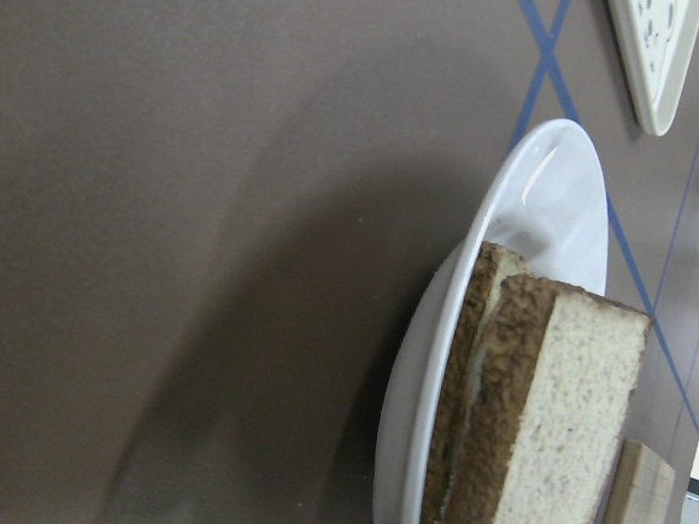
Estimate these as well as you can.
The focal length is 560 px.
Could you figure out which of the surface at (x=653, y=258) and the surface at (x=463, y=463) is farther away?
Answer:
The surface at (x=653, y=258).
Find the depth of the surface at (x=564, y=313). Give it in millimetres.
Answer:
Roughly 160 mm.
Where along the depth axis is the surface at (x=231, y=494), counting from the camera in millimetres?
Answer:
Roughly 152 mm.
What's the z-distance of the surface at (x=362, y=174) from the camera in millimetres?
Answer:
Roughly 171 mm.
